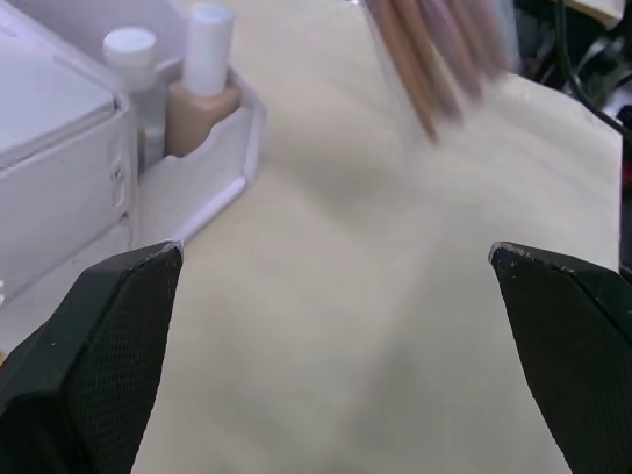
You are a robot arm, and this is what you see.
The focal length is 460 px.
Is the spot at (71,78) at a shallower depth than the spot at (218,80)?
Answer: yep
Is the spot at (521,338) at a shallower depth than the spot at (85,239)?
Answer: yep
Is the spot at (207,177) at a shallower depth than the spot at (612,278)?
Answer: nope
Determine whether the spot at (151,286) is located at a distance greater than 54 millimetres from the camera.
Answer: yep
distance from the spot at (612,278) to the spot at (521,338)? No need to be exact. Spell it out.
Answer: twenty-three millimetres
